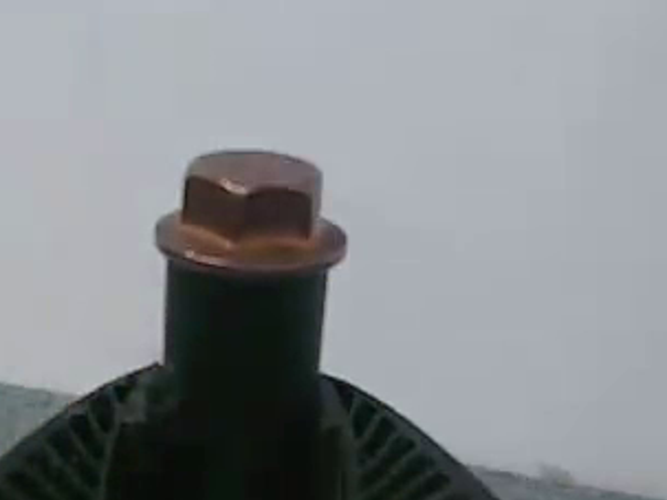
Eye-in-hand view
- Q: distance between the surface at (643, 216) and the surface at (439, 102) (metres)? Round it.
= 0.09
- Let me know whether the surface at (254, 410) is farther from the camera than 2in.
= yes
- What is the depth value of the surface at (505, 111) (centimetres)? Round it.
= 38
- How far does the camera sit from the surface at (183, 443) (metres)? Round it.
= 0.12
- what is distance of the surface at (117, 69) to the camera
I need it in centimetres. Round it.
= 40
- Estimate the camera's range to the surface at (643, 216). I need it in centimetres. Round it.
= 38
